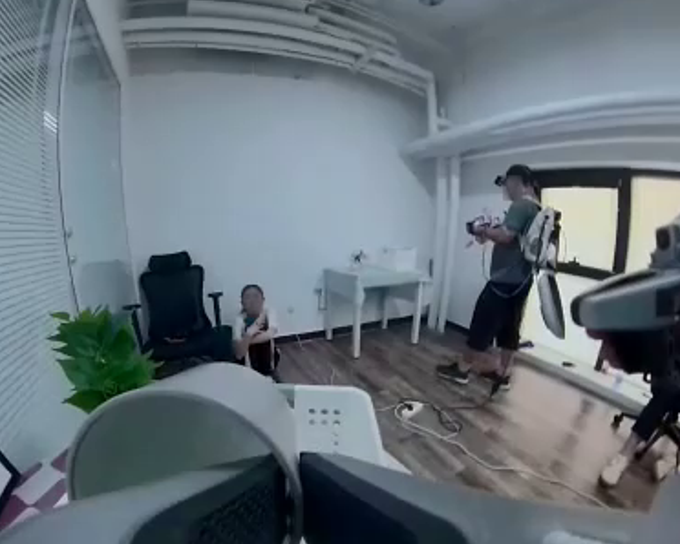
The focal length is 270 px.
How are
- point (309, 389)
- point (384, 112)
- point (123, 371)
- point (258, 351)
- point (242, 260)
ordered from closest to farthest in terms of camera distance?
point (309, 389)
point (123, 371)
point (258, 351)
point (242, 260)
point (384, 112)

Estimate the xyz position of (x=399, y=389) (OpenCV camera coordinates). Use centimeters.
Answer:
(46.0, 85.8, 193.1)

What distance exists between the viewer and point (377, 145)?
2.989m

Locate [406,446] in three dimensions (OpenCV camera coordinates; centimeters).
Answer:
(39.9, 94.4, 133.8)

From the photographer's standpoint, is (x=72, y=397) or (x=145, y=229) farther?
(x=145, y=229)

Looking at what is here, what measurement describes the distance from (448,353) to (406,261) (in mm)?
984

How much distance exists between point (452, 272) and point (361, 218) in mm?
1232

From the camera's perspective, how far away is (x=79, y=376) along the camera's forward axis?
323mm

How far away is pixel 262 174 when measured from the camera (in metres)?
2.392

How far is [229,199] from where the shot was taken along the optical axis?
7.414 ft

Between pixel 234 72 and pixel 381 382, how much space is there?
116.32 inches

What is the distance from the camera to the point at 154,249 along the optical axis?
1953 mm

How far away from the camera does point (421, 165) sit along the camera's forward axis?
333.6cm

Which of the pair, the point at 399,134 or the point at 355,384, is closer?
the point at 355,384

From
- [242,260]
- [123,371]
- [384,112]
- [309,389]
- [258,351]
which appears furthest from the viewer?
[384,112]

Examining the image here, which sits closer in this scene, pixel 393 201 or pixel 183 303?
pixel 183 303

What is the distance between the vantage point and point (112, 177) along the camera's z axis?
1.436m

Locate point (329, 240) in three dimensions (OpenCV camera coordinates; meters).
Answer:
(-0.099, -0.323, 2.808)

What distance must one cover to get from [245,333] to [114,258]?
39.35 inches

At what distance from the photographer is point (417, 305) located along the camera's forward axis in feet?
9.074

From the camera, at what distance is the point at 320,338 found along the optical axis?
2.871m

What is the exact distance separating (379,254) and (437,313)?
42.81 inches

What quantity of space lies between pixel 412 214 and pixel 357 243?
2.782 ft
